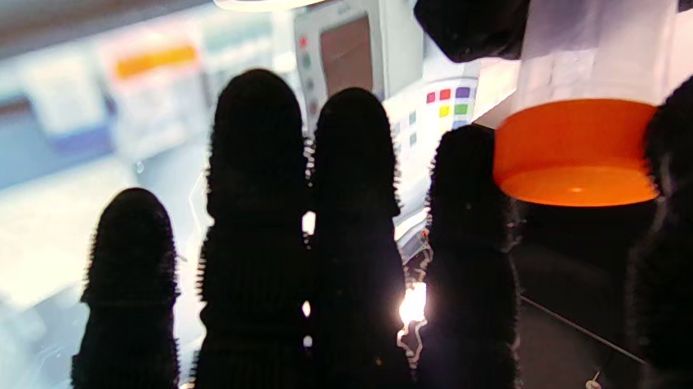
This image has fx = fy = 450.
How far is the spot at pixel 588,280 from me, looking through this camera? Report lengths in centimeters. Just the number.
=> 327.1
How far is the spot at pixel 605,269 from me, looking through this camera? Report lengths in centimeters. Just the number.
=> 326.2
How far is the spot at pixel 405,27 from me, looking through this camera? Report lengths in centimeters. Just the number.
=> 109.0
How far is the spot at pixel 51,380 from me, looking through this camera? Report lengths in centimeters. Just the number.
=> 61.5
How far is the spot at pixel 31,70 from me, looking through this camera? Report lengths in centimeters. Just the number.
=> 50.5
